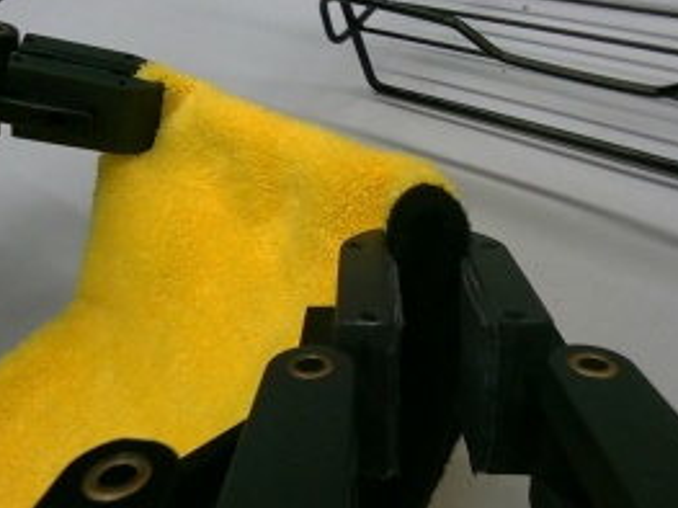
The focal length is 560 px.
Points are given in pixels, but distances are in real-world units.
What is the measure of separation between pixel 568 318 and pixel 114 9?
35.2cm

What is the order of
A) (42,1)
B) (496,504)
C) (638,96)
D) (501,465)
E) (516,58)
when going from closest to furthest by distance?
(501,465), (496,504), (638,96), (516,58), (42,1)

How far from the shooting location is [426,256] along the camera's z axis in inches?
3.64

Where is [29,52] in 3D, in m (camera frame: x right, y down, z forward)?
(-0.088, -0.058, 0.163)

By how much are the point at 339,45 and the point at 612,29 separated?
125 mm

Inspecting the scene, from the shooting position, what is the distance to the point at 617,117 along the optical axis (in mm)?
199

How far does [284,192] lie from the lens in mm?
159

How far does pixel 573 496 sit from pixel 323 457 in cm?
3.2

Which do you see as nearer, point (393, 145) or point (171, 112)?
point (171, 112)

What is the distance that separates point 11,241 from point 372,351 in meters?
0.243

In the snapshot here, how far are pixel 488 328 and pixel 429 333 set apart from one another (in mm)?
18

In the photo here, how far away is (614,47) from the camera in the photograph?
219mm

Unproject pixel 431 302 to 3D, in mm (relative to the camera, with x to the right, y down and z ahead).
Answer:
(16, 8, 93)

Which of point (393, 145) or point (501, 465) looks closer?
point (501, 465)

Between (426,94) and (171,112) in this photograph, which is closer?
(171,112)

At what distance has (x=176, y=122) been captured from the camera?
175 mm

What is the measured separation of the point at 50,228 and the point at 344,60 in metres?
0.156

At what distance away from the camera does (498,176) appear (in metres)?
0.200

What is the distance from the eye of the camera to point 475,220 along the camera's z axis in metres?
0.193

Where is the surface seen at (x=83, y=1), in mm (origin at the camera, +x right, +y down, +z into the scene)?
(-178, -177, 395)

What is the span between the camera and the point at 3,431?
0.618 ft

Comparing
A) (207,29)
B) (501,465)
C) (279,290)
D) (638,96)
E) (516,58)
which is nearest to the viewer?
(501,465)

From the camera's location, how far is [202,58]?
1.001ft
